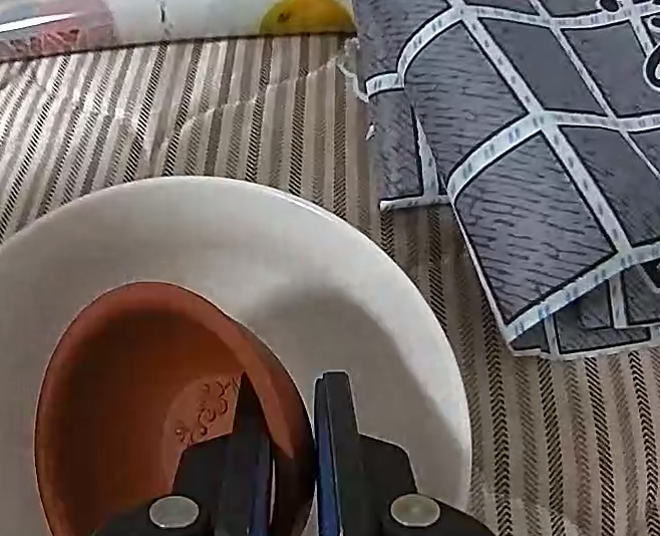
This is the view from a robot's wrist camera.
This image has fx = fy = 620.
### From the camera's point of view, is the spot at pixel <331, 438> or the spot at pixel <307, 306> farther away?
the spot at pixel <307, 306>

### From the camera's point of view, is the spot at pixel <393, 397> or the spot at pixel <602, 478> farther away?
the spot at pixel <602, 478>

### For this image, determine the depth of the spot at pixel <559, 96>.
16.0 cm

### Estimate the camera's range to the spot at pixel <311, 272>.
14.2 cm

### Report the point-to-point distance between the spot at pixel <311, 272> and the spot at pixel <393, 397>.
3.5 cm

